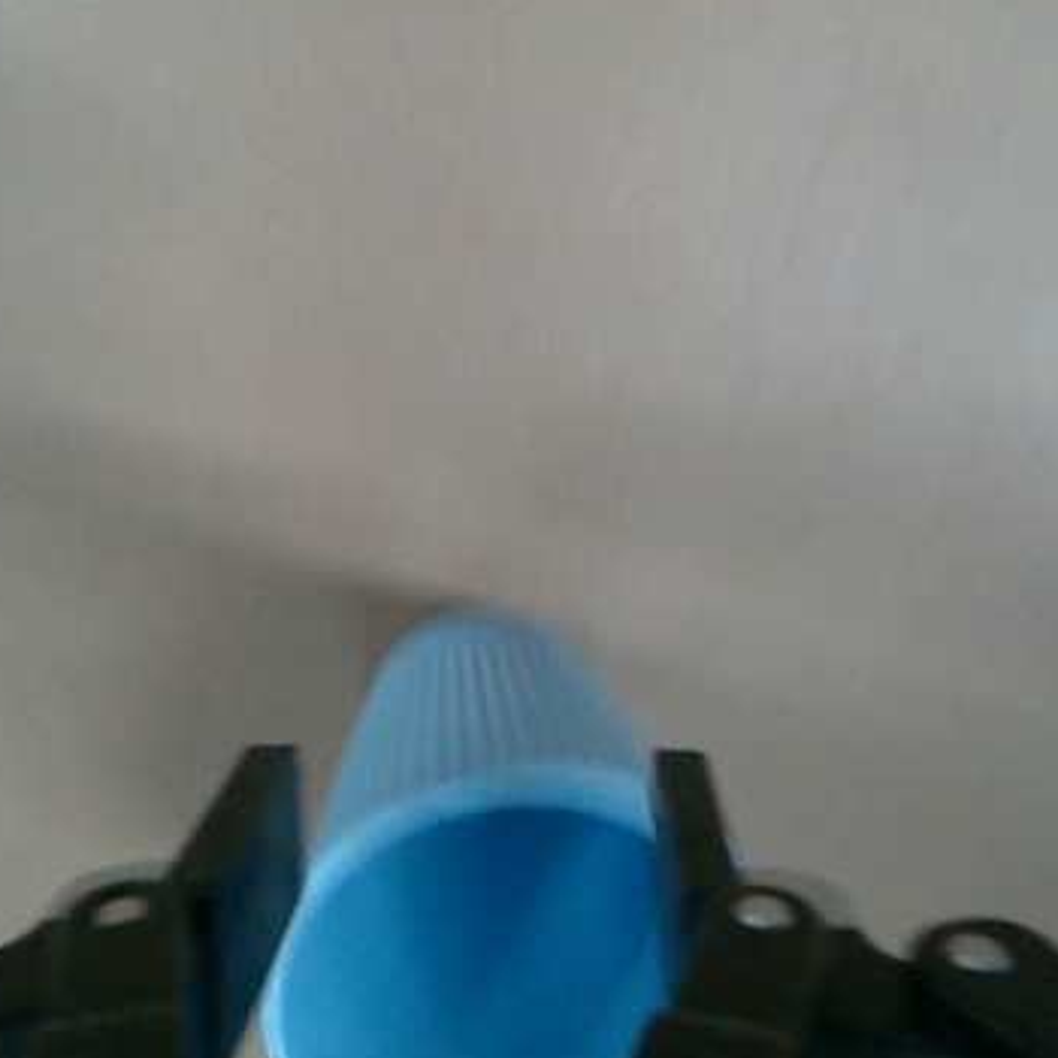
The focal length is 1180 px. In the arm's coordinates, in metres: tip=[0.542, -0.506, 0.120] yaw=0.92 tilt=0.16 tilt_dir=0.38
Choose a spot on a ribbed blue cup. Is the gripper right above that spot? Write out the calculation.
Ribbed blue cup: pixel (470, 977)
Spot straight below the gripper: (451, 716)
Error right in the picture ≈ 0.002 m
Error up in the picture ≈ -0.056 m
Picture right, in the arm's axes = (cos(yaw), sin(yaw)) = (cos(0.92), sin(0.92)) = (0.606, 0.796)
Picture up, in the arm's axes = (-sin(yaw), cos(yaw)) = (-0.796, 0.606)
Move = error right · picture right + error up · picture up = 0.002 · (0.606, 0.796) + (-0.056) · (-0.796, 0.606) = (0.046, -0.032) m
Goal = tip + move = (0.542, -0.506) + (0.046, -0.032) = (0.588, -0.538) m
Length of the move = √(0.046² + (-0.032)²) = 0.056 m
Lined up (within 0.02 m)? 0.056 ≥ 0.02, so no
